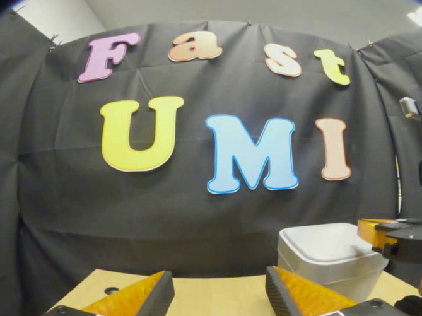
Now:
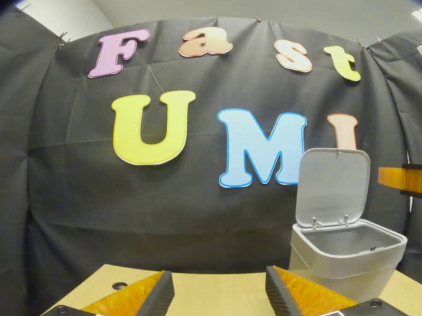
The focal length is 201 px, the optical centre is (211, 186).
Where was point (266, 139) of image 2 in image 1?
[254, 145]
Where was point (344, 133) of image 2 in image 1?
[332, 137]
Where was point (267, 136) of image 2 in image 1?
[255, 142]
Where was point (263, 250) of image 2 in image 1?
[251, 255]
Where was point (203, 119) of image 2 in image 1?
[191, 125]
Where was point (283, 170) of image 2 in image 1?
[271, 176]
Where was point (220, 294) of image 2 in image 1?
[210, 299]
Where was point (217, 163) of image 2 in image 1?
[205, 169]
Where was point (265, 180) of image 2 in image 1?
[253, 186]
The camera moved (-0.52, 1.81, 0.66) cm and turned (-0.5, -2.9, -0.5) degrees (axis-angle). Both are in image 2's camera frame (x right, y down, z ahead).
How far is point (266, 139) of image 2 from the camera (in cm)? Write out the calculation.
Match in image 1: (254, 145)
Lens distortion: too large to triangulate
Depth by eye ≈ 73.3 cm
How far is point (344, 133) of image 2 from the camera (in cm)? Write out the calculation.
Match in image 1: (332, 137)
Lens distortion: too large to triangulate
Depth by eye ≈ 72.3 cm
